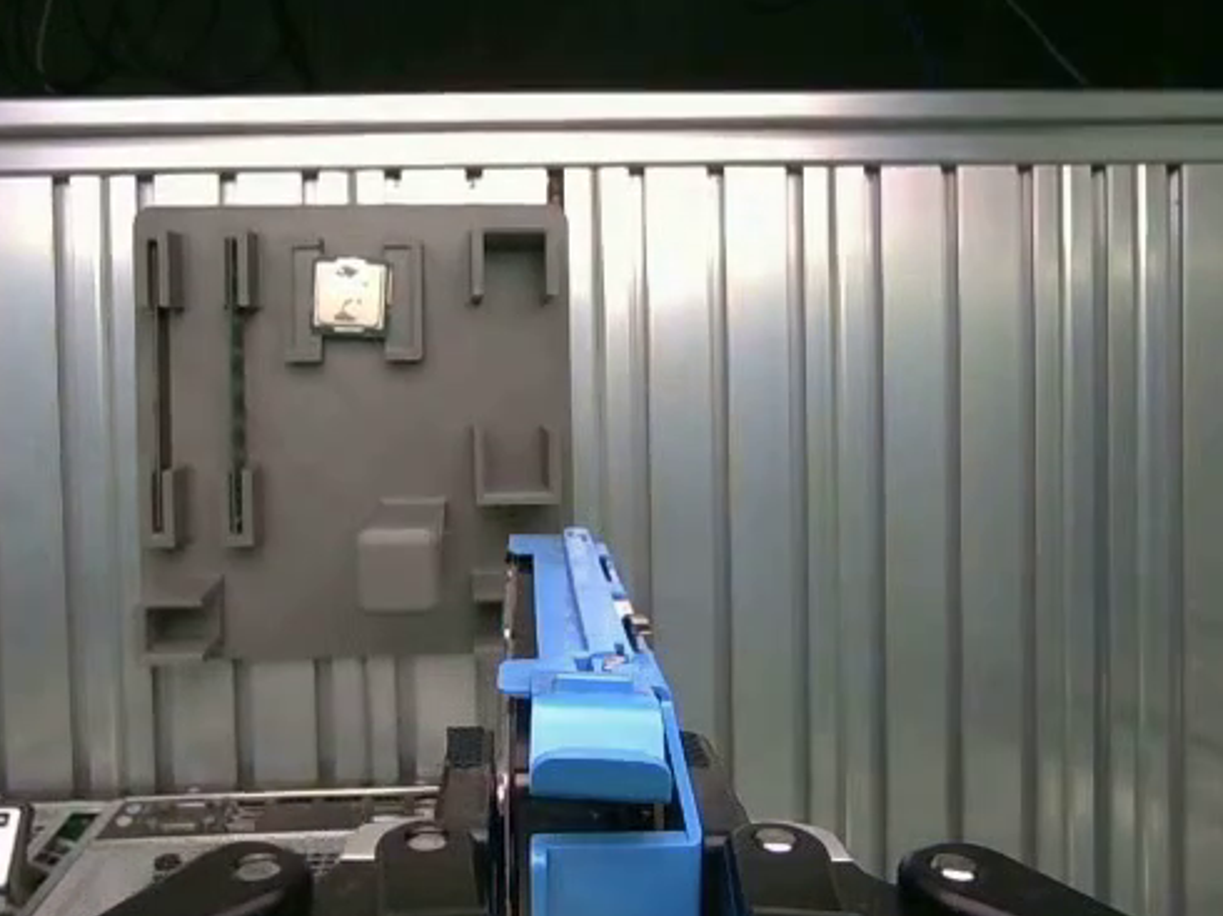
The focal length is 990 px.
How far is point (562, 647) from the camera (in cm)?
15.6
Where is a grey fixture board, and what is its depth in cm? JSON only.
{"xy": [355, 368], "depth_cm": 47.0}
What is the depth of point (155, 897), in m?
0.097
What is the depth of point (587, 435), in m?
0.487
